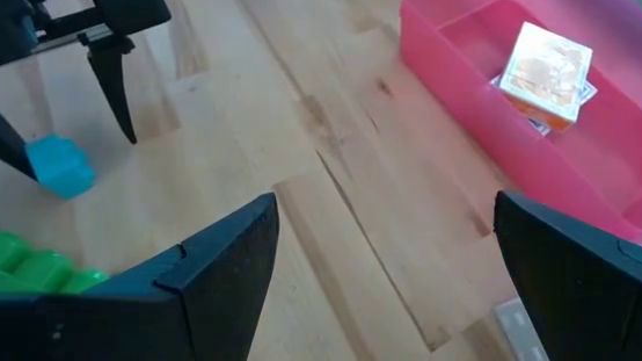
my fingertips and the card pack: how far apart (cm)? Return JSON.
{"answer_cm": 27.7}
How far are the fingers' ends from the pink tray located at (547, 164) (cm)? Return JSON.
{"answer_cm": 19.6}
